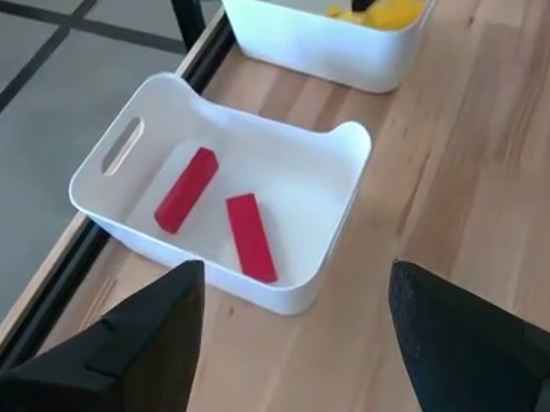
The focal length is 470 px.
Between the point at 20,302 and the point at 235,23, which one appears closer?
the point at 20,302

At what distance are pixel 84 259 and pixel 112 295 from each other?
41mm

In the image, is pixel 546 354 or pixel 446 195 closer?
pixel 546 354

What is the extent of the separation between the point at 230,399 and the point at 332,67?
303 millimetres

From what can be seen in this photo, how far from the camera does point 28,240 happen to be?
145.7 cm

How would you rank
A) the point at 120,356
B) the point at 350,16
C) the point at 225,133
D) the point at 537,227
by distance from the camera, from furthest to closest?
the point at 350,16
the point at 225,133
the point at 537,227
the point at 120,356

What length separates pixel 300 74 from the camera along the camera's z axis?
0.475 m

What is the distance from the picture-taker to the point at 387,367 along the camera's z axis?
0.328 meters

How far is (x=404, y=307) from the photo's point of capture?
9.9 centimetres

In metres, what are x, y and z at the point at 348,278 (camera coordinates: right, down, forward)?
(0.056, 0.056, 0.363)

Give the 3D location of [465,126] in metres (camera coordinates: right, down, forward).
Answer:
(0.169, -0.071, 0.420)

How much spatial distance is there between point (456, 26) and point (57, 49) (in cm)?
187.5

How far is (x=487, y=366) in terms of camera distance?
71 millimetres

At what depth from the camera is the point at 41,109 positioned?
5.765 ft

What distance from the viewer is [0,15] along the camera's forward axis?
6.898ft

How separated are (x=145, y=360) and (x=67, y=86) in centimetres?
197.5

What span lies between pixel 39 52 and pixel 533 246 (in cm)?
208.4

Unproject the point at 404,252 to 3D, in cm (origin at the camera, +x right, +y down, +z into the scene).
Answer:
(10.1, 3.6, 36.8)

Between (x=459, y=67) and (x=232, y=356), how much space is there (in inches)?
13.42

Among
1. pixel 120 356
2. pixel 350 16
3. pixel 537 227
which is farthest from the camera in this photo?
pixel 350 16

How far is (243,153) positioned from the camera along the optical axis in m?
0.424

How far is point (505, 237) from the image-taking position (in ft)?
1.194

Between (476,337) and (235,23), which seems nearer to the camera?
(476,337)
